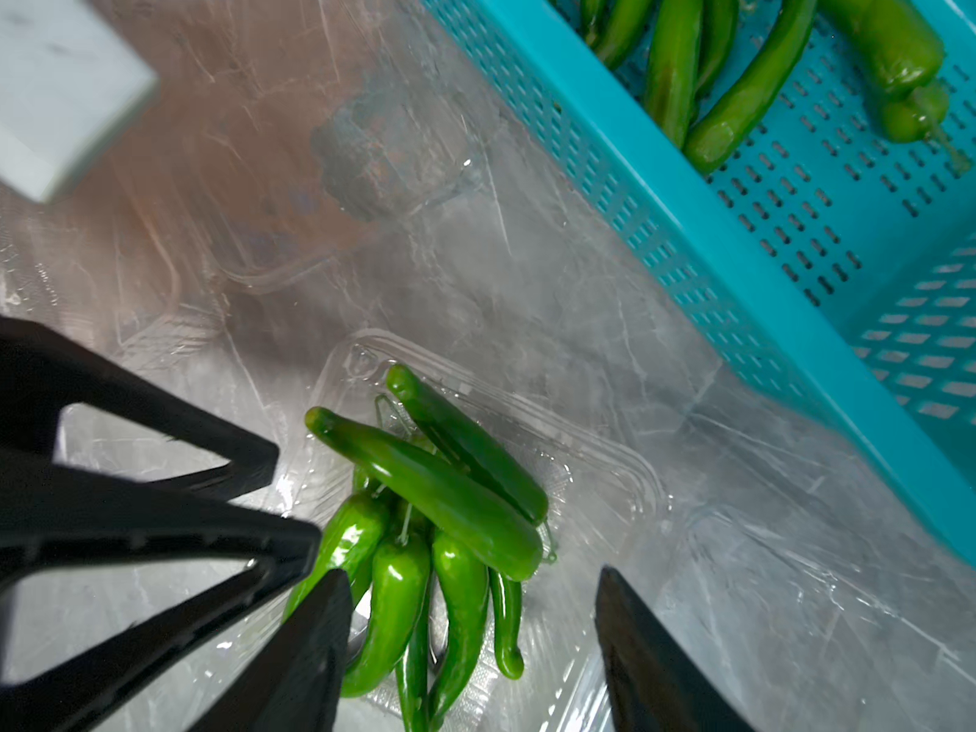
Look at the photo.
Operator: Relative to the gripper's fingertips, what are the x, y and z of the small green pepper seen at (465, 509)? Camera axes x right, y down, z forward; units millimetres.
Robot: -3, 0, 53
